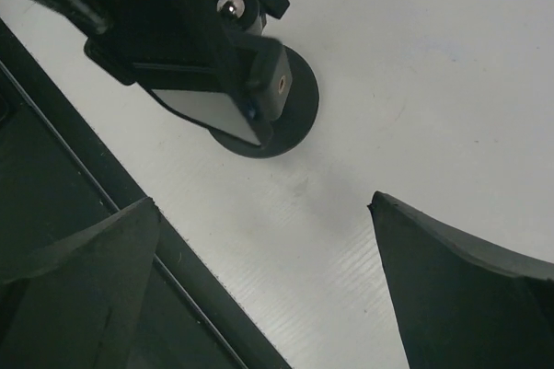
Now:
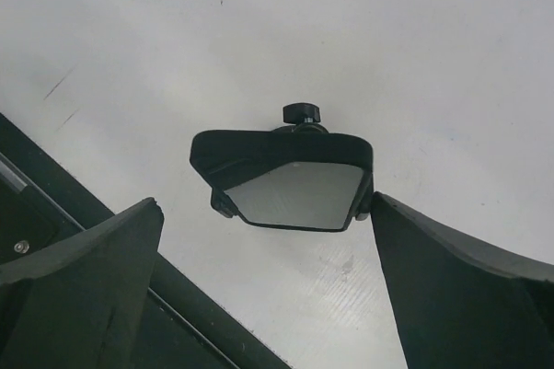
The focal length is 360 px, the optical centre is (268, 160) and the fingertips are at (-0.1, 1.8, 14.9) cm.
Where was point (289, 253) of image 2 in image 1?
[239, 165]
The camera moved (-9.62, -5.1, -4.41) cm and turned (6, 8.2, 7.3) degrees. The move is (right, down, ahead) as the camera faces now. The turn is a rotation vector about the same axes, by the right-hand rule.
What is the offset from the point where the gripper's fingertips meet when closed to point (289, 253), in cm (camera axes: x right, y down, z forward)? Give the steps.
Match in image 1: (239, 165)
Lens distortion: small
Without the rotation = (239, 165) rotated by (-6, -8.2, -7.3) degrees = (189, 211)
Disparity in x = 189 - 289 = -100 px
Pixels from centre = 189 - 268 = -79 px
Depth = (focal length * move right - pixels from centre * move ahead) / disparity = (360 * (-9.62) - (-79) * (-4.41)) / (-100) = (-3463.2 - 348.39) / (-100) = -3811.59 / (-100) = 38.1 cm
Right of the camera = (x - centre x) * depth / focal length = (289 - 268) * 38.1 / 360 = 2.2 cm
Down from the camera = (y - centre y) * depth / focal length = (253 - 160) * 38.1 / 360 = 9.8 cm
Offset = (right, down, depth) - fingertips = (2.2, 9.8, 38.1) - (-0.1, 1.8, 14.9) = (2.3, 8.0, 23.2) cm
Between the fingers? no
